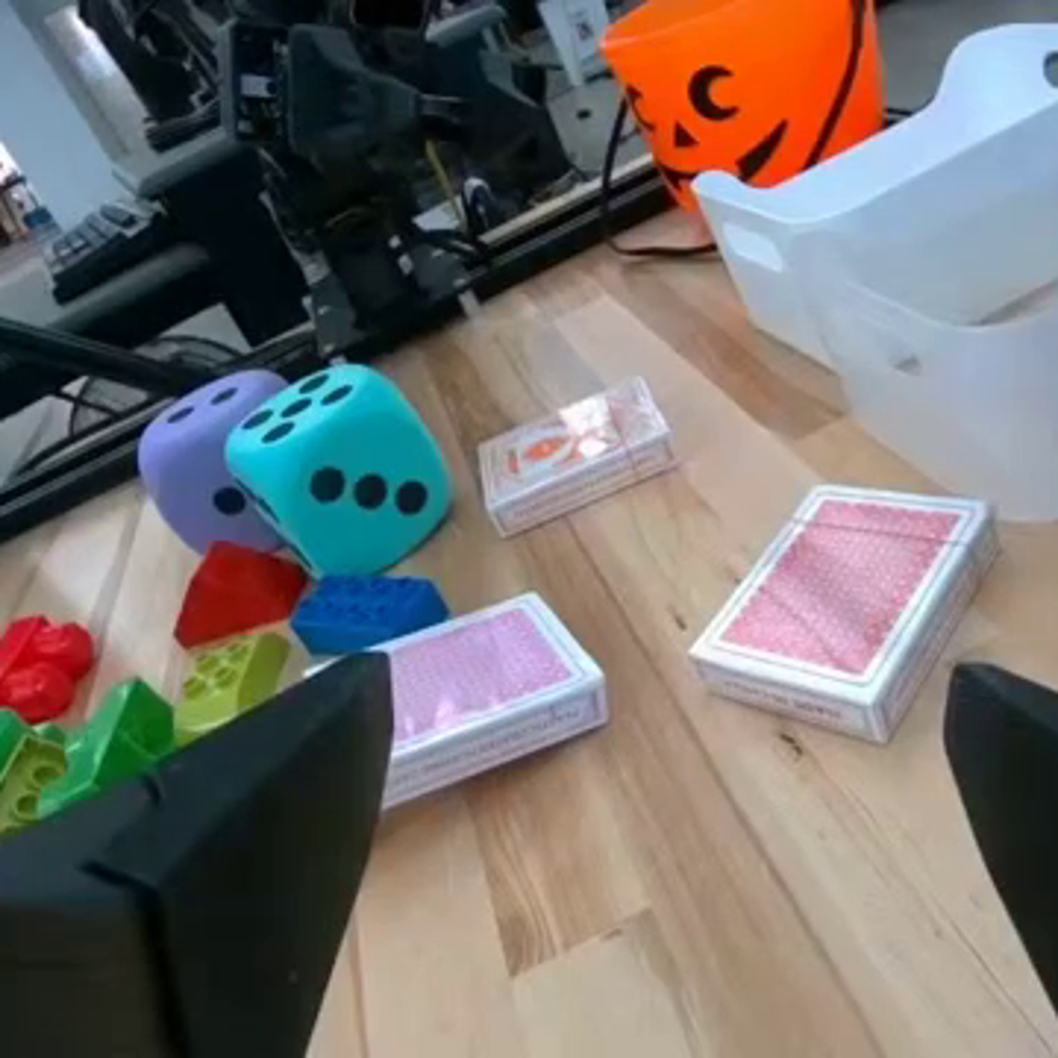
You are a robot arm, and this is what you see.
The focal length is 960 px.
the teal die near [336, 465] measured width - 8.2 cm
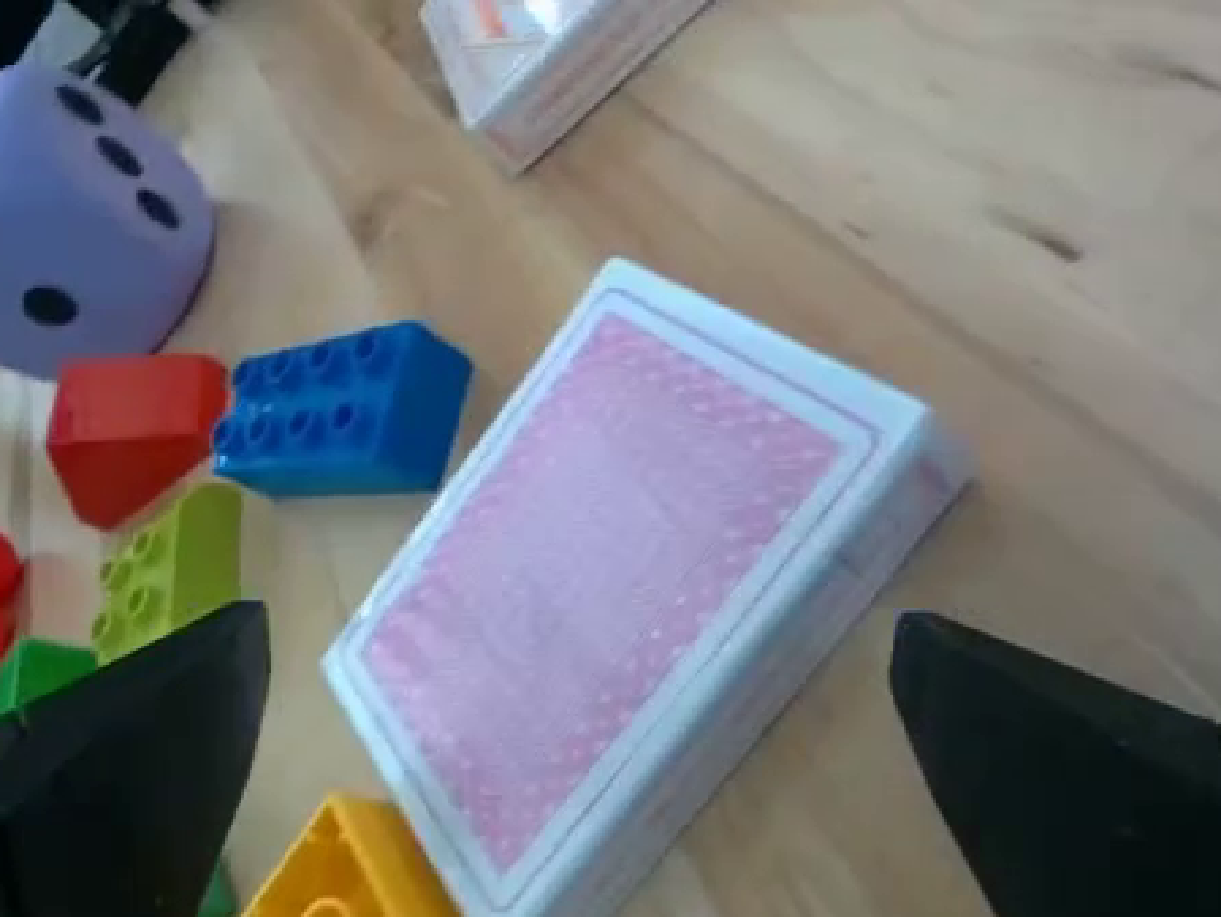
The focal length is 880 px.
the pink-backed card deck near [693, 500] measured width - 9.0 cm
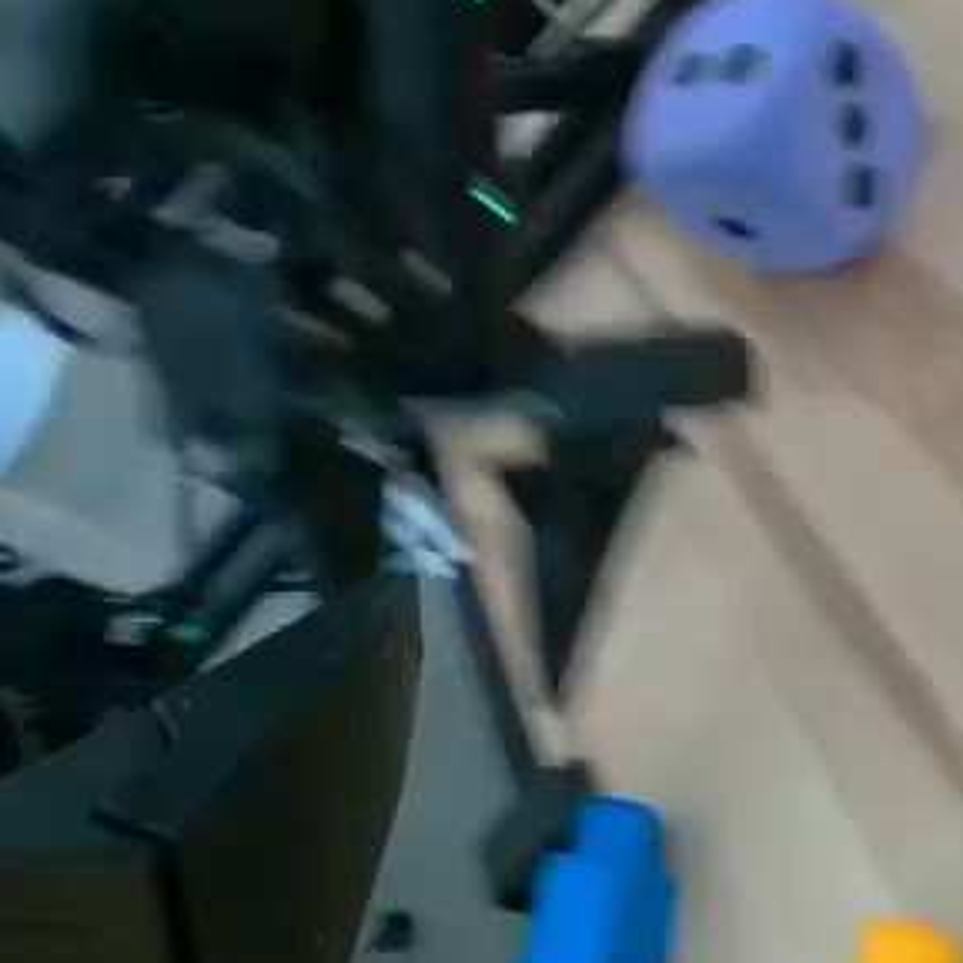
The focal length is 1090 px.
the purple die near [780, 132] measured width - 10.6 cm
